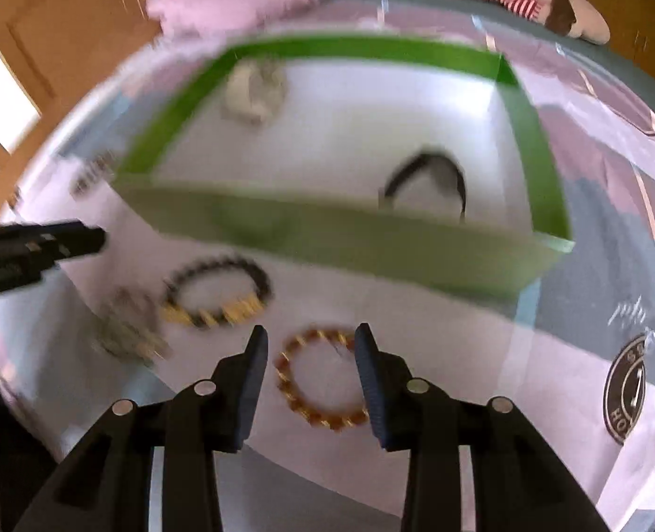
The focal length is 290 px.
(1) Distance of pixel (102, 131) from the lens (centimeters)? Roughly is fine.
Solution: ~31 cm
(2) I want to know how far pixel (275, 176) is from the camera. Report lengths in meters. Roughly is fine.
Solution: ~0.21 m
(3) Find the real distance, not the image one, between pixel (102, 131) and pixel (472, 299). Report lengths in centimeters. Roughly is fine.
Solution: ~52 cm
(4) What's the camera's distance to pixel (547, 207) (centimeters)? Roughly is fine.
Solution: ~11 cm
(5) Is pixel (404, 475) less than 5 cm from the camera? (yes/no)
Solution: no
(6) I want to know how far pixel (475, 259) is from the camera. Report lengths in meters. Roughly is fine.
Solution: ~0.12 m
